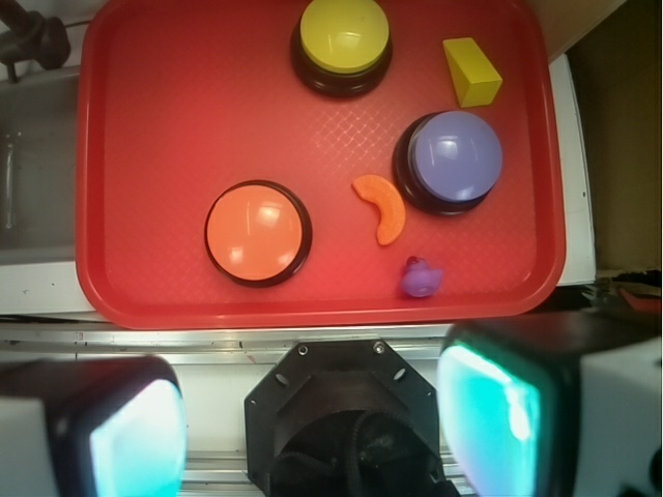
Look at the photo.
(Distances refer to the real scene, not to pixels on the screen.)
[INFO] spatial distance the point at (118, 352) to the point at (426, 303): 258 mm
[INFO] spatial distance the point at (112, 302) to the point at (52, 72): 221 mm
[INFO] spatial distance the point at (269, 195) to the point at (458, 168): 144 mm
